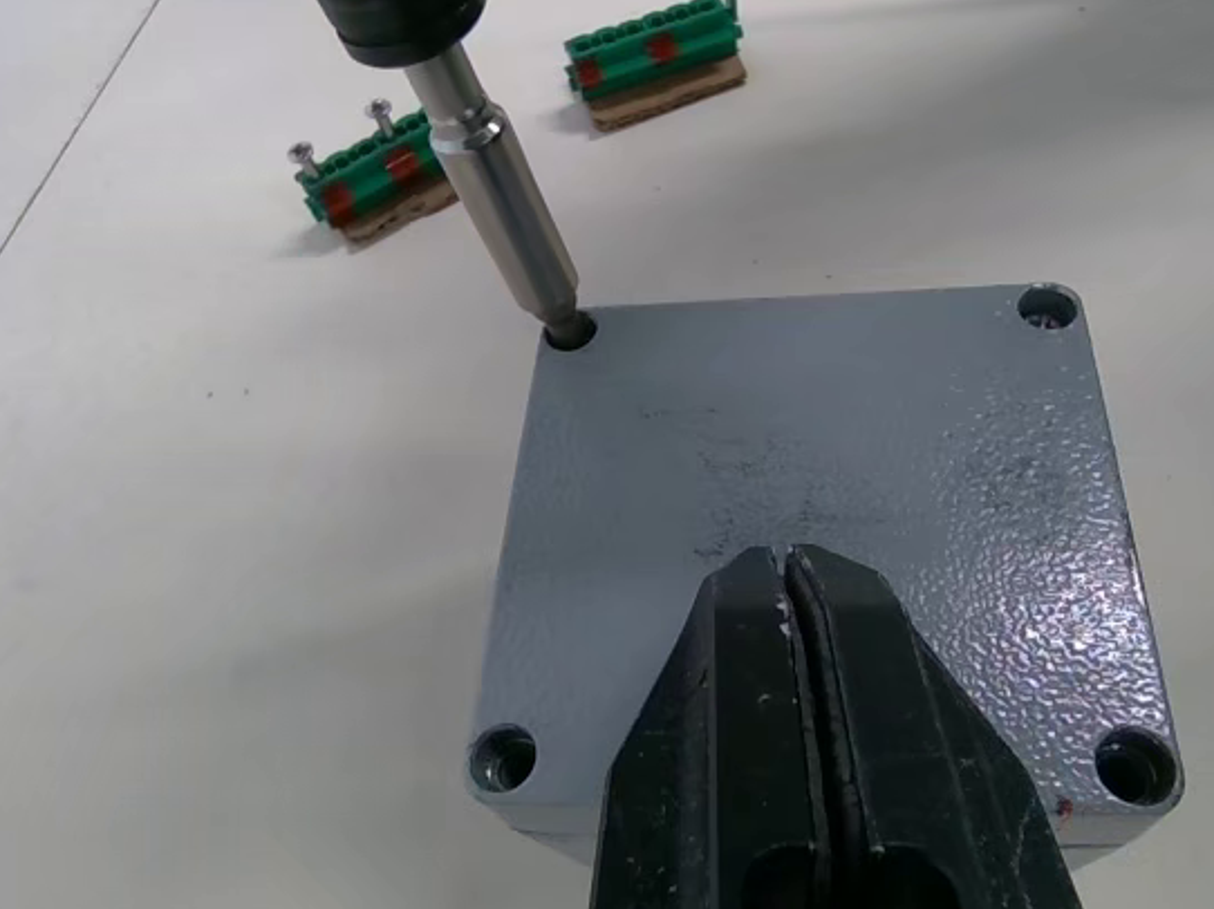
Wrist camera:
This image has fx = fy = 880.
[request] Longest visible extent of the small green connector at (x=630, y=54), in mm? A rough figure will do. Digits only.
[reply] 44
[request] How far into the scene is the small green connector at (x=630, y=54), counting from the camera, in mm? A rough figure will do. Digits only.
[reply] 216
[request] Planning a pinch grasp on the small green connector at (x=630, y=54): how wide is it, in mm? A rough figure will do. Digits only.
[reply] 15
